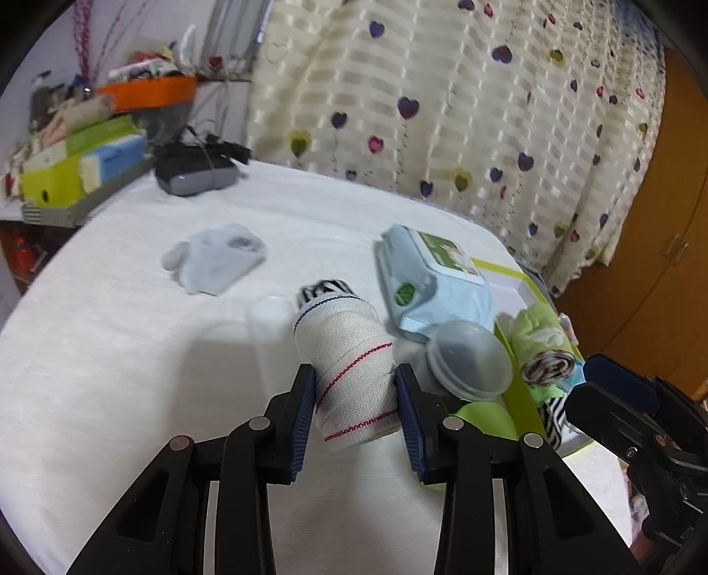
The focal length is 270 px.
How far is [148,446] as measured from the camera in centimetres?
11.9

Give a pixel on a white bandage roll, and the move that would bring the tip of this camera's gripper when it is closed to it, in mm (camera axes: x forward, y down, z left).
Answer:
[354, 376], offset (-19, -3, -1)

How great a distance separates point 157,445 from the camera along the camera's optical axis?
4.85 inches

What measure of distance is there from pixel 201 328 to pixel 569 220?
113.6 centimetres

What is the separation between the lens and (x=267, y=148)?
1.805 ft

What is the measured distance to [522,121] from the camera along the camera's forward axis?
1.726 feet

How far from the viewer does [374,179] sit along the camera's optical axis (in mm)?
708

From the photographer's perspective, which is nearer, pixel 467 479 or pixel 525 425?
pixel 467 479

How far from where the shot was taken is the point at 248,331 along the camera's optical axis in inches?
8.36

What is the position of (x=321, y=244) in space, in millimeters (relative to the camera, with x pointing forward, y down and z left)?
(332, -70, 40)

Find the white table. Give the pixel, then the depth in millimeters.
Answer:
[133,354], 159 millimeters

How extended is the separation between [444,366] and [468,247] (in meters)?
0.361

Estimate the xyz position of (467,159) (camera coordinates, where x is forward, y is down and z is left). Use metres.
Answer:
(0.658, -0.406, -0.326)

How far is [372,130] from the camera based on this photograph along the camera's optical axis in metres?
0.601

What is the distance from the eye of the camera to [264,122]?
49.3 cm

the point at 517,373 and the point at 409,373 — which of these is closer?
the point at 409,373

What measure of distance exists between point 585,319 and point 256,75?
1310 mm

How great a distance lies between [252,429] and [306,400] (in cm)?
2.7

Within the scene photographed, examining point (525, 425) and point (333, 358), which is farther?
point (525, 425)
